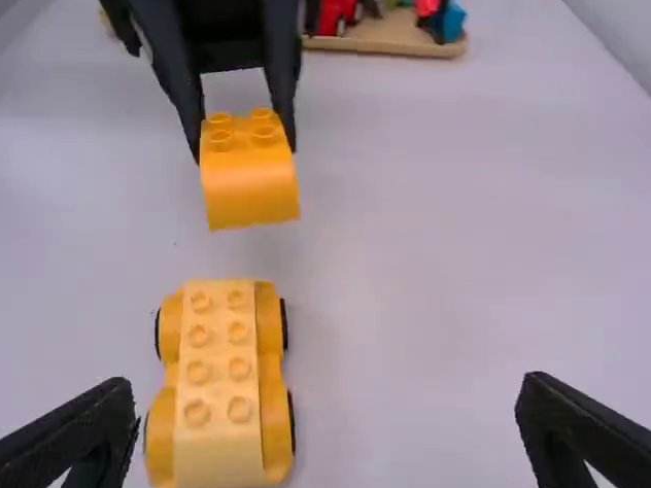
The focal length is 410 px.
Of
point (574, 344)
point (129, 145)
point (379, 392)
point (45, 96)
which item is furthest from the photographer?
point (45, 96)

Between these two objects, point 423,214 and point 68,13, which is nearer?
point 423,214

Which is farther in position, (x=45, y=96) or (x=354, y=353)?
(x=45, y=96)

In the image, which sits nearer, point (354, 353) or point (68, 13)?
point (354, 353)

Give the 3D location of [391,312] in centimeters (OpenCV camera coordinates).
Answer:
(3.8, 3.9, 23.2)

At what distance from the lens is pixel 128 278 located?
9.13 inches

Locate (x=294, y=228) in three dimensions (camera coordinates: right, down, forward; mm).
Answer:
(-21, -10, 266)

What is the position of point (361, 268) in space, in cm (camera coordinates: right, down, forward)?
(2.2, 1.5, 25.0)

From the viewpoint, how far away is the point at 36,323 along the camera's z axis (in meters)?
0.210

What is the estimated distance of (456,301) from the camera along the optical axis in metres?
0.240

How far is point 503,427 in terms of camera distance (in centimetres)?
19.6

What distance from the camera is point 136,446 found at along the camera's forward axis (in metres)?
0.178

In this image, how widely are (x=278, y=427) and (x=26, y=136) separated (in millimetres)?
293

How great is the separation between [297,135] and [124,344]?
0.201 meters

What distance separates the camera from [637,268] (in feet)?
0.883

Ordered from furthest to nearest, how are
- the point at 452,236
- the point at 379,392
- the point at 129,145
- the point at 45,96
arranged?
1. the point at 45,96
2. the point at 129,145
3. the point at 452,236
4. the point at 379,392

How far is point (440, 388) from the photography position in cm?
20.6

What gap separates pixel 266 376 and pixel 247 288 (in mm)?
41

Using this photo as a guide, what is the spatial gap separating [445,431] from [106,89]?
367 mm

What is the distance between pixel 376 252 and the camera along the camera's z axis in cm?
25.9

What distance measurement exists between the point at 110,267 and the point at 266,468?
0.491ft

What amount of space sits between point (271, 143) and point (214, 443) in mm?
113

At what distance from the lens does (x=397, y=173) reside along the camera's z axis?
308 millimetres
